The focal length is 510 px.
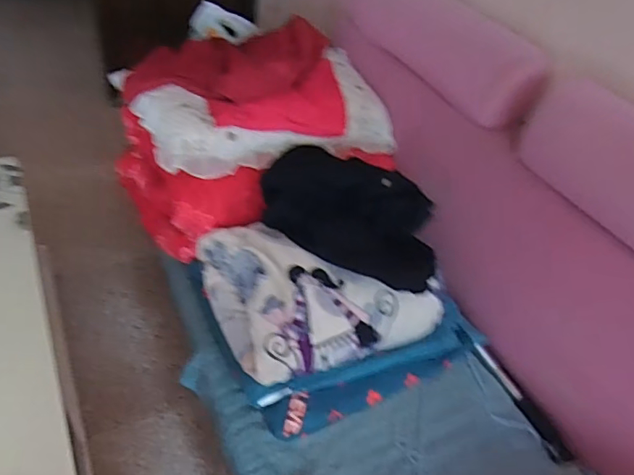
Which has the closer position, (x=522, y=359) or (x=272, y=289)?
(x=272, y=289)

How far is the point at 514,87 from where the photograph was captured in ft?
3.577

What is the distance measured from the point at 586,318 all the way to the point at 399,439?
417mm

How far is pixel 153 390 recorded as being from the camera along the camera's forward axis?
1.367 metres

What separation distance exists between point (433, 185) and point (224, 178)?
1.680 ft

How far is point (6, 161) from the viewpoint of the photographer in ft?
4.277

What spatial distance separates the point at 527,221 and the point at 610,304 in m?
0.219

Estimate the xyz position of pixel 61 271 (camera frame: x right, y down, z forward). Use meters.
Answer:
(-0.841, 0.112, 1.622)

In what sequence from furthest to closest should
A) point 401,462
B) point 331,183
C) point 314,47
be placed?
1. point 314,47
2. point 331,183
3. point 401,462

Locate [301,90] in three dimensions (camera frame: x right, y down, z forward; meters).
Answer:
(-0.039, -0.368, 1.274)

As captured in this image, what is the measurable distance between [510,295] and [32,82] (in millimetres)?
2221

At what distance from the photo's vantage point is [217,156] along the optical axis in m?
1.163

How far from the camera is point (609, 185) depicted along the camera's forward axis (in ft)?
3.086

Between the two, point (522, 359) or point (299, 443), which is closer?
point (299, 443)

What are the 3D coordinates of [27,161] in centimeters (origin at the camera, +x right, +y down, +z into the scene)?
(-118.8, -31.1, 200.4)

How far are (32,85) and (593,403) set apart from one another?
2.414 metres

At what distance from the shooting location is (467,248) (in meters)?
1.215

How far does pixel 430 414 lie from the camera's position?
106.4 centimetres

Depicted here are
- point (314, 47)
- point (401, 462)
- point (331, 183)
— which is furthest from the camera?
point (314, 47)

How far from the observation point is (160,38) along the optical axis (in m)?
2.160

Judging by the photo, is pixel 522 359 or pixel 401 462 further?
pixel 522 359

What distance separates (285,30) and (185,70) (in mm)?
362

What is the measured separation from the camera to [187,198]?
1.117 m
